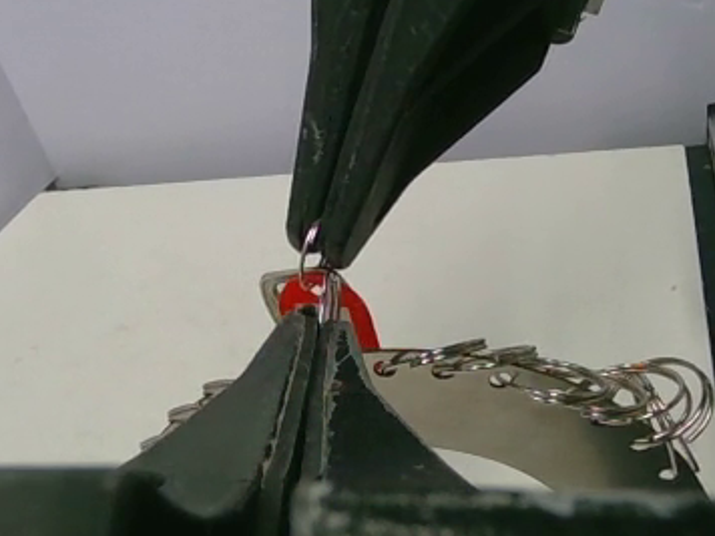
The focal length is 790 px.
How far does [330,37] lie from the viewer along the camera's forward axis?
0.498 ft

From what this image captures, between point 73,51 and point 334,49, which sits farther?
point 73,51

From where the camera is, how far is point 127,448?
546 mm

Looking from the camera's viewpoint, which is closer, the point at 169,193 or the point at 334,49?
the point at 334,49

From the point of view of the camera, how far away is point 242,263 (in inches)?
27.50

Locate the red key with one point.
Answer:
[304, 292]

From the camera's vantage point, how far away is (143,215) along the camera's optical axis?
0.816 meters

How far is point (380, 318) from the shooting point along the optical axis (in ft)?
1.950

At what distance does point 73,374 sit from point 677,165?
20.72 inches

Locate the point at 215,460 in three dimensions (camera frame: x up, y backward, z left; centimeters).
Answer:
(-2.0, -8.2, 1.5)

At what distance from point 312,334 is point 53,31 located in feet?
2.698

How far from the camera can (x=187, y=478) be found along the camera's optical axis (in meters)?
0.075

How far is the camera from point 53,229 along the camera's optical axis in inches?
33.05

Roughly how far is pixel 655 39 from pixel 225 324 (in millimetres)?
445

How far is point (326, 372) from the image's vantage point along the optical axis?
11.3 centimetres

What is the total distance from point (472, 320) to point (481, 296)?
0.087ft

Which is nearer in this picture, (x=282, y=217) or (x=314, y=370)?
(x=314, y=370)

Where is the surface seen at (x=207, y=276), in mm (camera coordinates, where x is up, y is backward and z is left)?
(-7, -696, 132)
